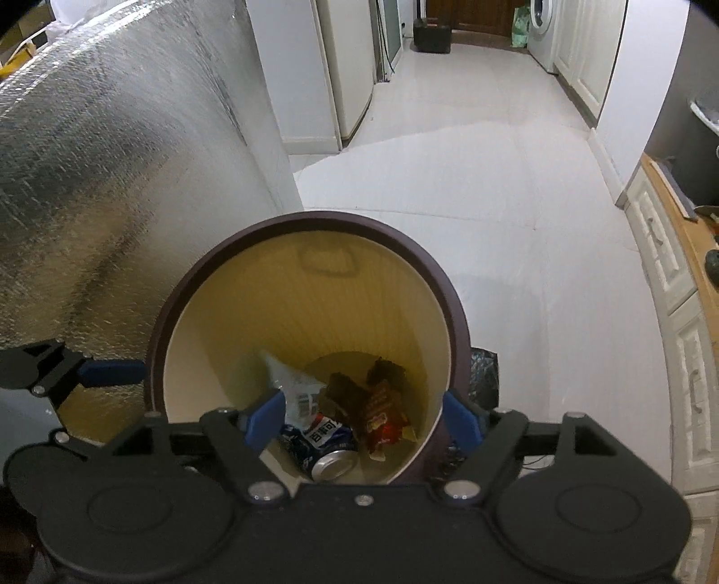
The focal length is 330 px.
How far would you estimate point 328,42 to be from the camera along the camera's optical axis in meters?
0.811

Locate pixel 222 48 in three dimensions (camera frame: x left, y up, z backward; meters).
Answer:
(0.183, 0.334, -0.294)

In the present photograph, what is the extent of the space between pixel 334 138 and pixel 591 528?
1.287m

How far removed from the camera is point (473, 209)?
38.55 inches

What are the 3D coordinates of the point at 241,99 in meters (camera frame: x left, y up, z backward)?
(0.168, 0.285, -0.359)

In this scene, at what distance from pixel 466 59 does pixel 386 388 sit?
2256 mm

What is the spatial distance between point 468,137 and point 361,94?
48.4cm

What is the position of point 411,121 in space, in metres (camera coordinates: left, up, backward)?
(-0.190, 0.820, -1.260)

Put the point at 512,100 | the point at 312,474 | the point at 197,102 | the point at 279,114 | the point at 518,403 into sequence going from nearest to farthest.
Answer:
the point at 197,102, the point at 312,474, the point at 518,403, the point at 279,114, the point at 512,100

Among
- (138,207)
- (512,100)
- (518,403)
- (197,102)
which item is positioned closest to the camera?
(138,207)

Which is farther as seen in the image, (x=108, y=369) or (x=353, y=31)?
(x=353, y=31)

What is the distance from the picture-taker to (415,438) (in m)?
0.360

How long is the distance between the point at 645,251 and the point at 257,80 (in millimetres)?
1142

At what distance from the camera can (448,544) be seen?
0.042 m

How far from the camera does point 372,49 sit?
1.242 m

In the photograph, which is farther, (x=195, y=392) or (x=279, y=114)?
(x=279, y=114)

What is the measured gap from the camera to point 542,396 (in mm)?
687

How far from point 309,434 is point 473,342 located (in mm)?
489

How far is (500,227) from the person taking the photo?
3.069ft

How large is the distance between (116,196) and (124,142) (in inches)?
2.06

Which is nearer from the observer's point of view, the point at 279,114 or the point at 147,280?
the point at 147,280

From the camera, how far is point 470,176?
3.461ft

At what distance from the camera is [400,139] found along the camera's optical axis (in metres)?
1.194
